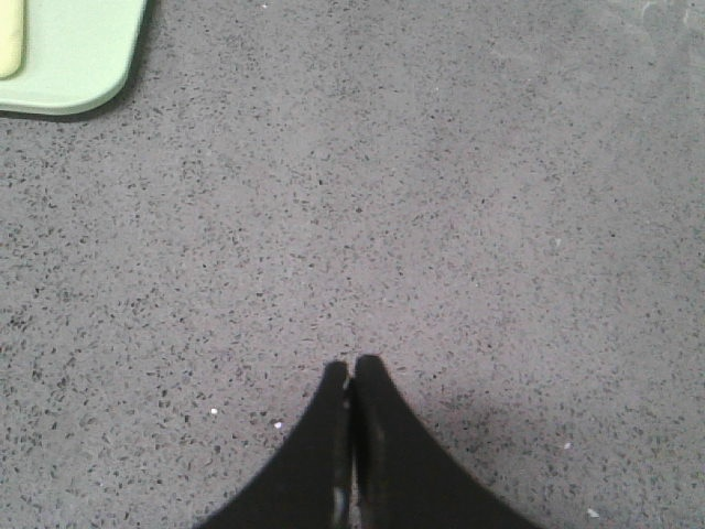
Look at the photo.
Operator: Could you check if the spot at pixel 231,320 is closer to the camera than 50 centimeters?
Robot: yep
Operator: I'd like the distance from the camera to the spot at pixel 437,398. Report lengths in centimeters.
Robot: approximately 24.7 centimeters
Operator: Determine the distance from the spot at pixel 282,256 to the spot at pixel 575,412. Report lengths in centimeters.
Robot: approximately 15.7 centimeters
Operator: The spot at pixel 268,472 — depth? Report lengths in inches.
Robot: approximately 2.9 inches
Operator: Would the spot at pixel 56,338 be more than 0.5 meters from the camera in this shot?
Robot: nope
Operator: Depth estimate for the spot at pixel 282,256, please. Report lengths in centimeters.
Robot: approximately 27.0 centimeters
